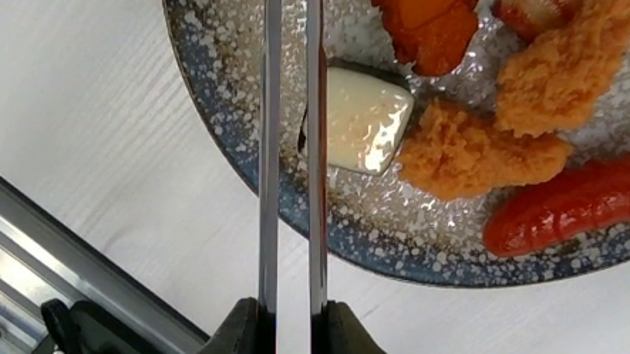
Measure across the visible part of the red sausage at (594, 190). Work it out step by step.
Real span ≈ 2.9 cm
Opposite edges: (587, 162), (605, 226)
Span in the image = √((605 − 587)² + (226 − 162)²) = 66 px
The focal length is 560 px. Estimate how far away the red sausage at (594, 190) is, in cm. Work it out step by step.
Depth = focal length × real span / span in the image = 560 × 2.9 / 66 = 24.6 cm
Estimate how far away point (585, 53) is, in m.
0.20
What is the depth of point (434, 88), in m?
0.24
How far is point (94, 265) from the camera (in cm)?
32.0
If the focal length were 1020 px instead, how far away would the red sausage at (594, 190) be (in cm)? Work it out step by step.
Depth = focal length × real span / span in the image = 1020 × 2.9 / 66 = 44.8 cm
